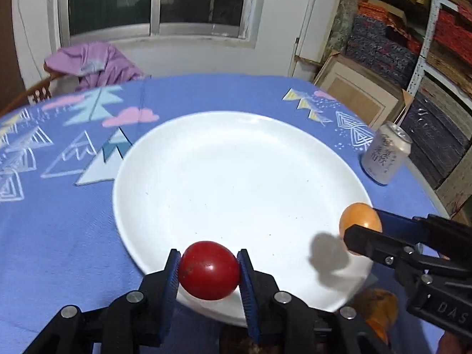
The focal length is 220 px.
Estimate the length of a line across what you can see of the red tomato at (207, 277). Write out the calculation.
Physical span ≈ 2.9 cm
Edge pixels: (202, 299), (216, 243)
Span in pixels = √((216 − 202)² + (299 − 243)²) = 58 px
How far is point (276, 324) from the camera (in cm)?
6.8
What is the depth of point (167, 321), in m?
0.08
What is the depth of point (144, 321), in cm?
7.0
